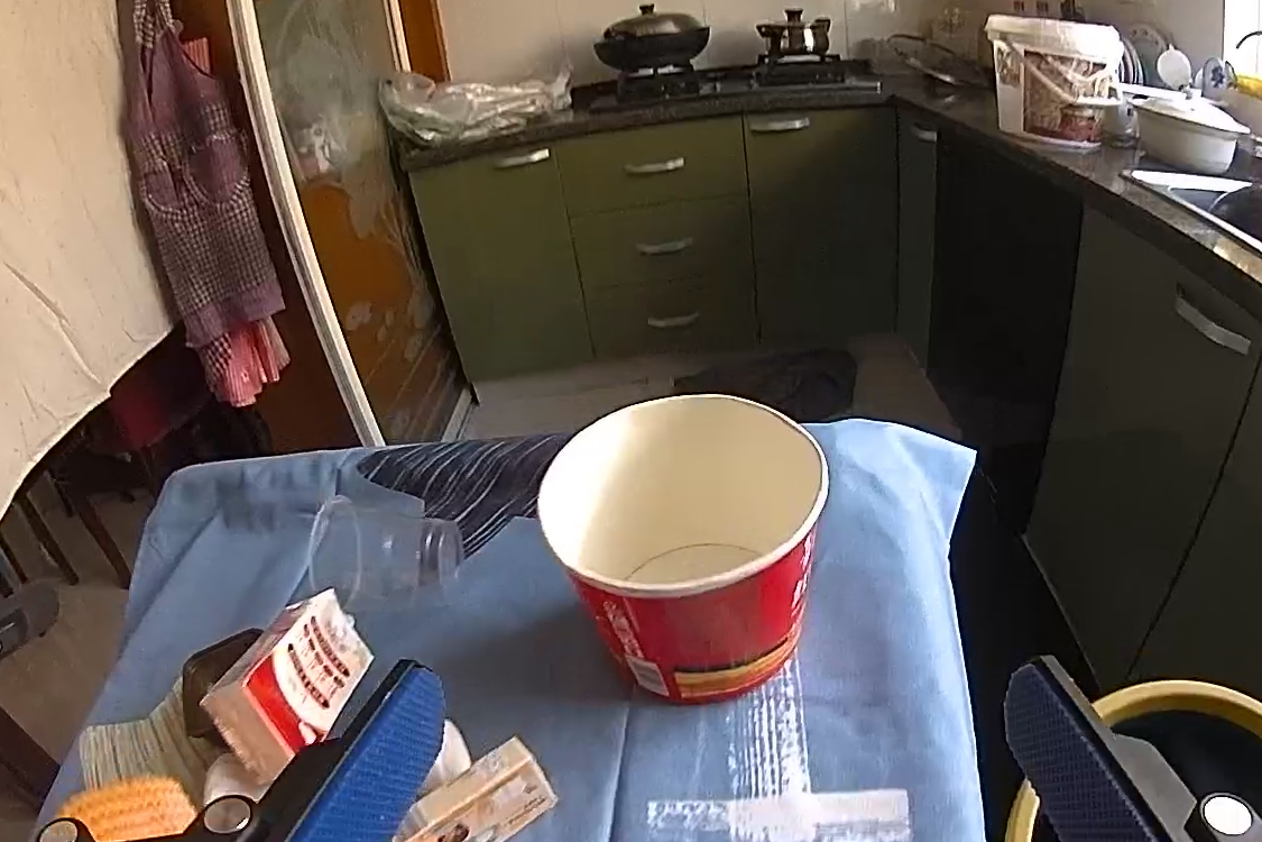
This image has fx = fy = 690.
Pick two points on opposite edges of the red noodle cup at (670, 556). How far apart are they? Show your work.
Actual size ≈ 14.9 cm
Edge pixels: (646, 687), (701, 395)
Size in the image = √((701 - 646)² + (687 - 395)²) = 297 px
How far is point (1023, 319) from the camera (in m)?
1.111
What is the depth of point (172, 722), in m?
0.334
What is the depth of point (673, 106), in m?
1.518
